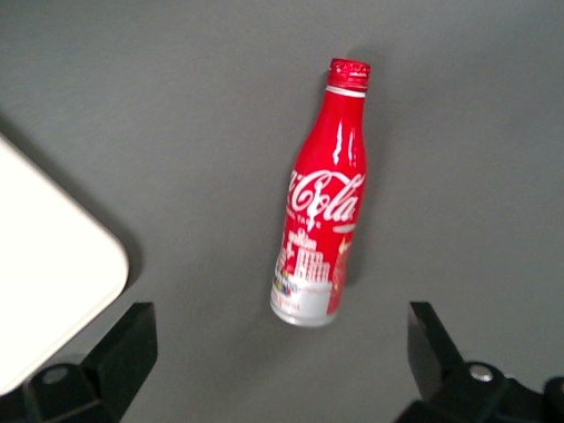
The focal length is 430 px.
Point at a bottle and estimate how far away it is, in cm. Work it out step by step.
Pixel: (327, 179)
Endpoints: (300, 325), (350, 61)
Span in the image = sqrt((350 - 300)^2 + (325 - 61)^2) = 269 px
Actual span: about 18.0 cm
Depth = focal length * actual span / span in the image = 430 * 18.0 / 269 = 28.8 cm
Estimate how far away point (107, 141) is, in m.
0.31
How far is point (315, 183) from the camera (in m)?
0.27
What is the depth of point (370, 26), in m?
0.30
